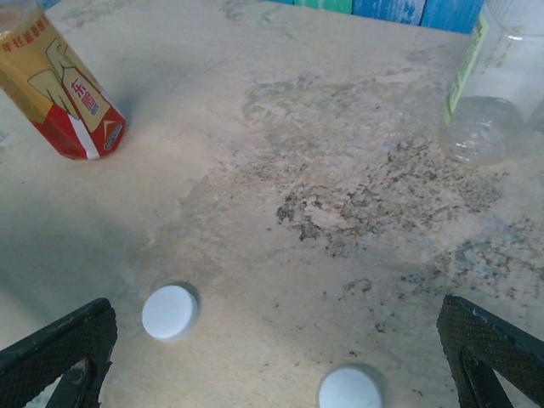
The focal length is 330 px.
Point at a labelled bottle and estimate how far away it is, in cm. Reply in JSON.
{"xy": [44, 76], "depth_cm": 27.6}
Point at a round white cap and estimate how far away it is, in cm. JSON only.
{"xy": [346, 388], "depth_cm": 20.4}
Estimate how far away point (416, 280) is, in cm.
24.5
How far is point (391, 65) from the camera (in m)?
0.383
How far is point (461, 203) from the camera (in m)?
0.275
